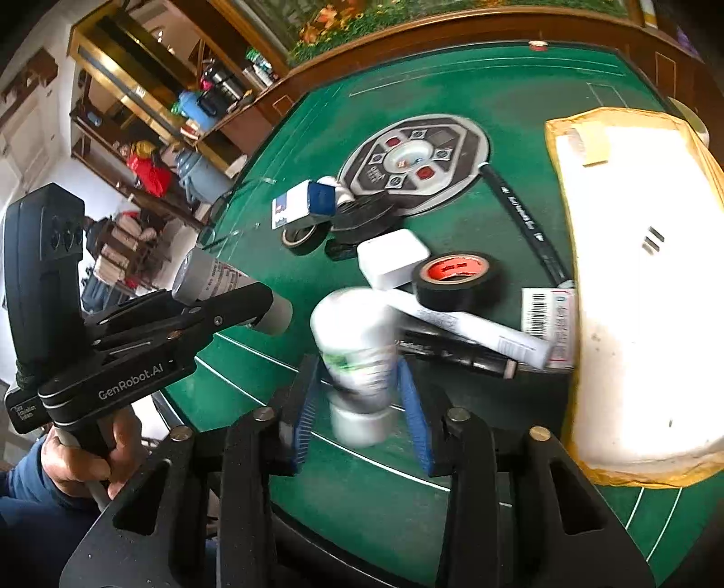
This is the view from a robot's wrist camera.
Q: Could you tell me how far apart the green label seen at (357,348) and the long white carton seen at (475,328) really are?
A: 8.3 cm
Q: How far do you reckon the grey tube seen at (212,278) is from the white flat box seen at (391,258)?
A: Estimated: 12.6 cm.
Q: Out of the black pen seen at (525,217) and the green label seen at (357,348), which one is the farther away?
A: The black pen is further.
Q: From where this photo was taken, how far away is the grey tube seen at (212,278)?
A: About 13.8 cm.
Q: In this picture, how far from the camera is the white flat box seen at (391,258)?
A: Its depth is about 20.7 cm.
